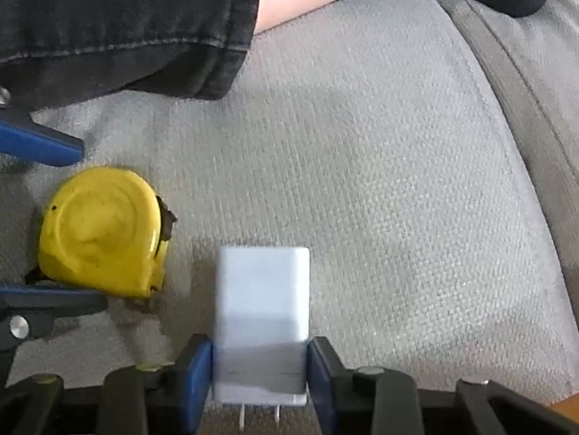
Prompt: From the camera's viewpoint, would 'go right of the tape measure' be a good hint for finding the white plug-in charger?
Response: Yes.

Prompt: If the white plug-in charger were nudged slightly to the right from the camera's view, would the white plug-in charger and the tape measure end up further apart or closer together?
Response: Further apart.

